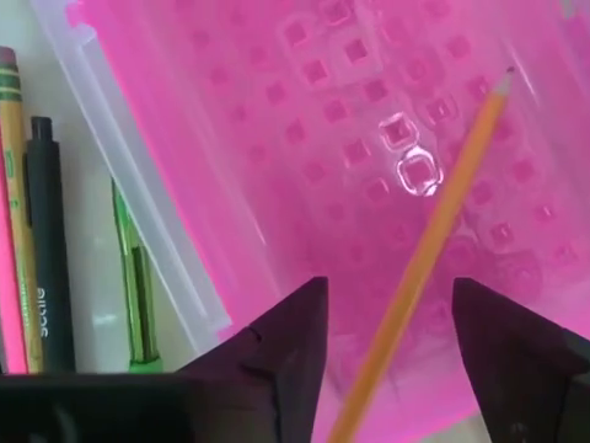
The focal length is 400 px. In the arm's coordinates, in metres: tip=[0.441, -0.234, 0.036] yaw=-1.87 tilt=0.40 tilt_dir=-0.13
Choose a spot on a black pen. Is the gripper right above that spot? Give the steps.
Black pen: at (42, 154)
Going straight down, the gripper lands at: (390, 277)
Offset right in the image: about -0.131 m
Offset up in the image: about 0.046 m
Image right, in the arm's axes = (cos(yaw), sin(yaw)) = (cos(-1.87), sin(-1.87)) = (-0.295, -0.956)
Image up, in the arm's axes = (-sin(yaw), cos(yaw)) = (0.956, -0.295)
Move = offset right * image right + offset up * image up = -0.131 * (-0.295, -0.956) + 0.046 * (0.956, -0.295) = (0.083, 0.112) m
Target = tip + move = (0.441, -0.234) + (0.083, 0.112) = (0.524, -0.122) m
Distance to move = sqrt(0.083^2 + 0.112^2) = 0.139 m
Lined up (within 0.02 m)? 0.139 >= 0.02, so no
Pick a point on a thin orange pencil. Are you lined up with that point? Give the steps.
Thin orange pencil: at (395, 321)
Going straight down, the gripper lands at: (390, 277)
Offset right in the image: about 0.002 m
Offset up in the image: about -0.014 m
Image right, in the arm's axes = (cos(yaw), sin(yaw)) = (cos(-1.87), sin(-1.87)) = (-0.295, -0.956)
Image up, in the arm's axes = (-sin(yaw), cos(yaw)) = (0.956, -0.295)
Move = offset right * image right + offset up * image up = 0.002 * (-0.295, -0.956) + (-0.014) * (0.956, -0.295) = (-0.014, 0.002) m
Target = tip + move = (0.441, -0.234) + (-0.014, 0.002) = (0.427, -0.232) m
Distance to move = sqrt((-0.014)^2 + 0.002^2) = 0.014 m
Lined up (within 0.02 m)? 0.014 < 0.02, so yes
